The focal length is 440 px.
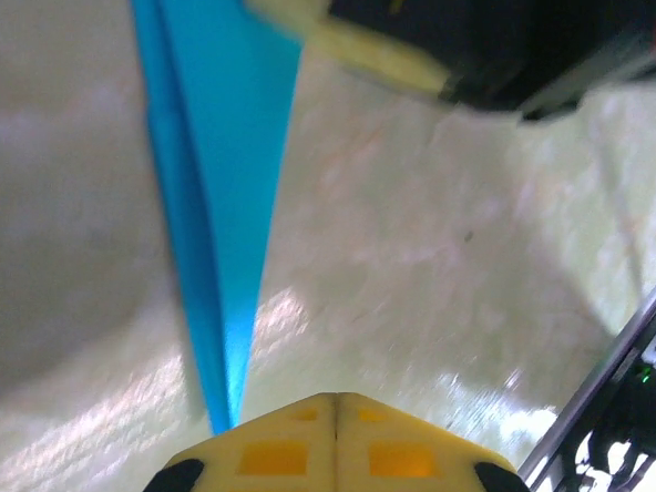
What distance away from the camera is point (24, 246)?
102 millimetres

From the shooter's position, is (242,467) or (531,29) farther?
(531,29)

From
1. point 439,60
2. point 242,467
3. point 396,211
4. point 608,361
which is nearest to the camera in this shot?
point 242,467

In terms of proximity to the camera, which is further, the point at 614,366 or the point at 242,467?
the point at 614,366

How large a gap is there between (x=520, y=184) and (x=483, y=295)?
0.205ft

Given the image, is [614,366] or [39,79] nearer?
[39,79]

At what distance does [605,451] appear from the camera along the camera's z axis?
1.056 ft

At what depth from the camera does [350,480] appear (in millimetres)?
59

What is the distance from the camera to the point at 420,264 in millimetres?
187

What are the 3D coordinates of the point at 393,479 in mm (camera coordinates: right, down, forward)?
(9, 32, 60)

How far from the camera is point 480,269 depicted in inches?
8.44

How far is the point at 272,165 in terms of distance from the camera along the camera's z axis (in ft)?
0.453

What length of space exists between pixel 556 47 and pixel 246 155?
85 mm

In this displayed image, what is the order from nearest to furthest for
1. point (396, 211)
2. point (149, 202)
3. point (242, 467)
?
point (242, 467)
point (149, 202)
point (396, 211)

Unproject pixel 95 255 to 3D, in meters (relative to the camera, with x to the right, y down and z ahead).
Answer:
(-0.059, 0.002, 0.111)

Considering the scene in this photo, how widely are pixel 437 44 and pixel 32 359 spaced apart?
0.120 m

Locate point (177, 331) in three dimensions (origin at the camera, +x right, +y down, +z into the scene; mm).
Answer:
(-44, 25, 126)

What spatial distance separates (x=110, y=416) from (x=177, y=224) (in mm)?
55

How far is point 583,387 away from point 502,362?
0.121 m

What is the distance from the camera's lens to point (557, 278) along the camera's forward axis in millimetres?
266

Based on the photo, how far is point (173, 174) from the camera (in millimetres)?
120

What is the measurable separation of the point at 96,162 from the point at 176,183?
0.066 ft

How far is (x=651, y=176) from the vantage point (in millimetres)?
344
